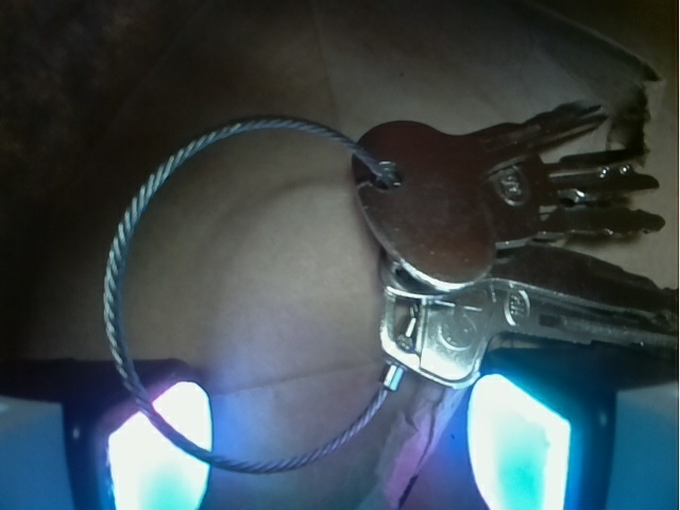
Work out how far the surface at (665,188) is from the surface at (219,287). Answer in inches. Estimated: 3.7 in.
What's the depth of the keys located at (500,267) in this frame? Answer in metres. 0.062 m or so.
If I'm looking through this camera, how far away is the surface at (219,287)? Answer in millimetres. Maybe 70 mm.
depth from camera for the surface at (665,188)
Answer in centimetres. 6.5 cm.
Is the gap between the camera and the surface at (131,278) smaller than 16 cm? Yes
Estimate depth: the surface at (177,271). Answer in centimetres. Roughly 7.2 cm from the viewpoint.
